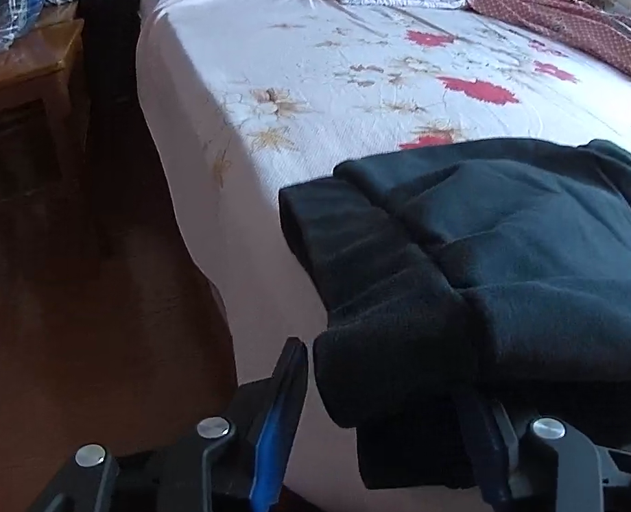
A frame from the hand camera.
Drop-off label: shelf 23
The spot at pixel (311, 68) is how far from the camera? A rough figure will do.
around 44 cm
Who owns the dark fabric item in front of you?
I can't tell from a photo.
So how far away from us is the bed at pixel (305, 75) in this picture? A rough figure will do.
around 42 cm
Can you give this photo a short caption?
Dark garment on a floral bedsheet
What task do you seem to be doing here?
Folding or picking up clothing
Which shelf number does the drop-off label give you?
The label gives shelf 23.
